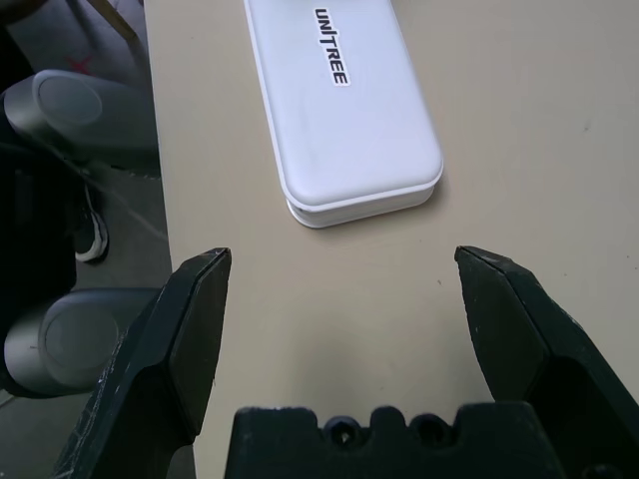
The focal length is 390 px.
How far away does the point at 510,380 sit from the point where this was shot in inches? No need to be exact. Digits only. 3
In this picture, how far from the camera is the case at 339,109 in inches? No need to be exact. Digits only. 8
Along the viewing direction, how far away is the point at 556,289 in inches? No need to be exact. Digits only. 8
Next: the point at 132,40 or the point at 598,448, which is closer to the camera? point at 598,448
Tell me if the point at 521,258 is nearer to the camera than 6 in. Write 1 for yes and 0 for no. 0
